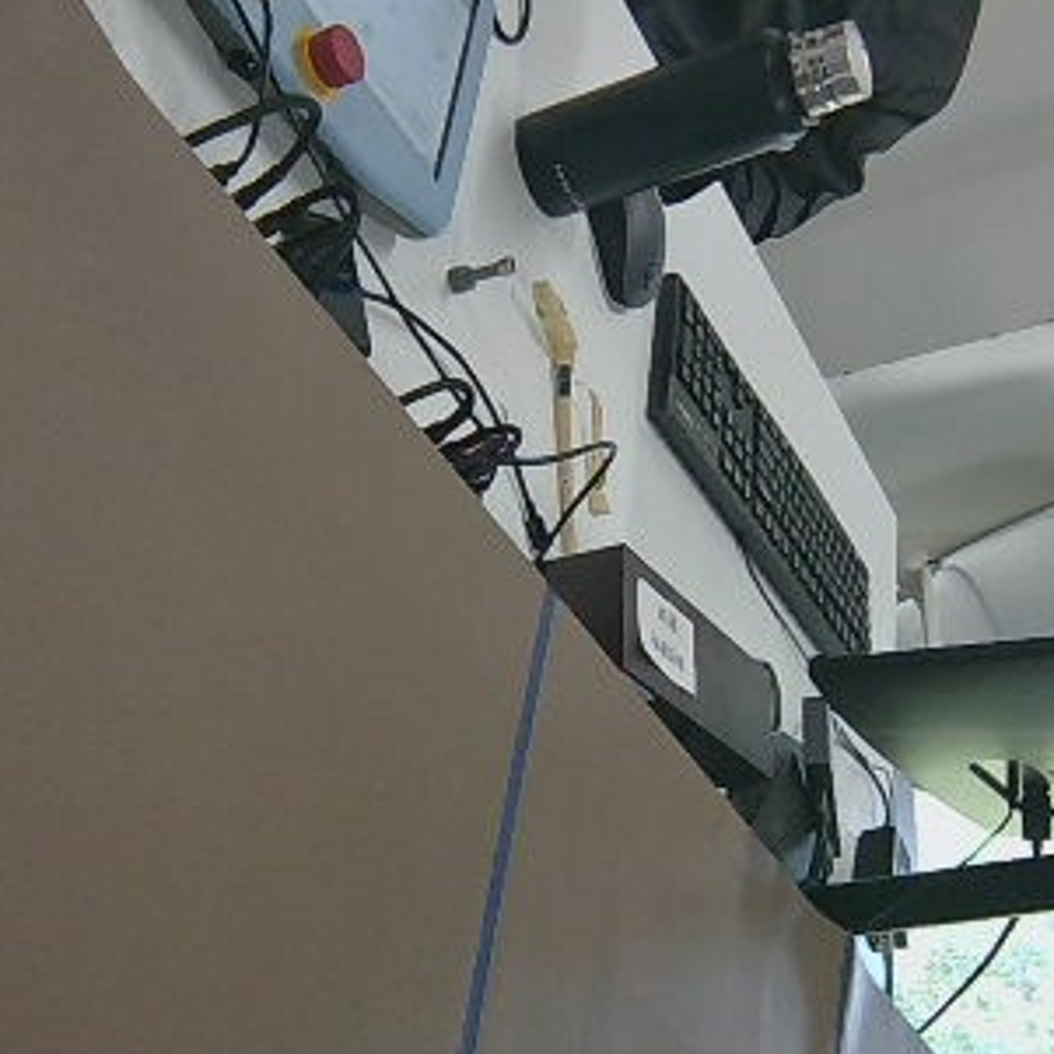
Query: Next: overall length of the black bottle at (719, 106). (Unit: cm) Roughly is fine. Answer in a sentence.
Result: Physically, the black bottle at (719, 106) is about 23 cm in length.
